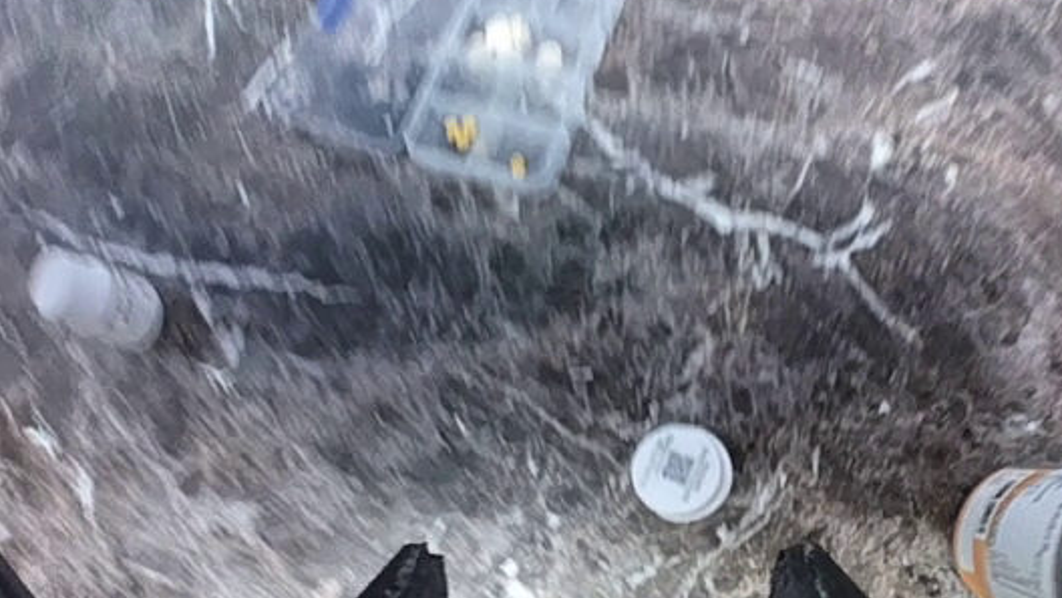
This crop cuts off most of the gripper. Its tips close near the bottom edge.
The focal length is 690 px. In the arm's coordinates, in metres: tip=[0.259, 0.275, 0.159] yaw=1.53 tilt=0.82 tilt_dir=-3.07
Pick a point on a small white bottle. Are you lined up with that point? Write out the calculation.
Small white bottle: pixel (87, 296)
Spot straight below the gripper: (663, 524)
Offset right in the picture ~ -0.239 m
Offset up in the picture ~ 0.075 m
Picture right, in the arm's axes = (cos(yaw), sin(yaw)) = (cos(1.53), sin(1.53)) = (0.041, 0.999)
Picture up, in the arm's axes = (-sin(yaw), cos(yaw)) = (-0.999, 0.041)
Move = offset right * picture right + offset up * picture up = -0.239 * (0.041, 0.999) + 0.075 * (-0.999, 0.041) = (-0.085, -0.236) m
Goal = tip + move = (0.259, 0.275) + (-0.085, -0.236) = (0.174, 0.039) m
Distance to move = sqrt((-0.085)**2 + (-0.236)**2) = 0.251 m
Lined up (within 0.02 m)? 0.251 >= 0.02, so no
